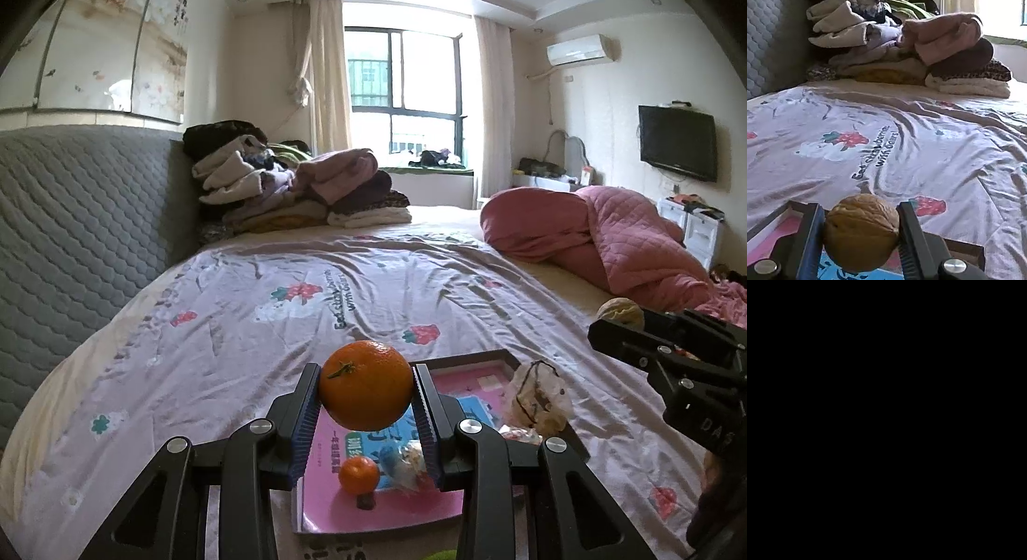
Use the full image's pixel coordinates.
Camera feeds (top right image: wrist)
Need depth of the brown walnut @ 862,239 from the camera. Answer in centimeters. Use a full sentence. Along the camera's viewing axis, the brown walnut @ 862,239 is 9.8 cm out.
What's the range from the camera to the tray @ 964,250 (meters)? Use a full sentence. The z-distance from the camera to the tray @ 964,250 is 0.346 m.
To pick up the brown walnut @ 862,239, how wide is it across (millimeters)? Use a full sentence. Width-wise, the brown walnut @ 862,239 comes in at 27 mm.
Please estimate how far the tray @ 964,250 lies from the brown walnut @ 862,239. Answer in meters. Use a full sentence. The actual distance between the tray @ 964,250 and the brown walnut @ 862,239 is close to 0.305 m.
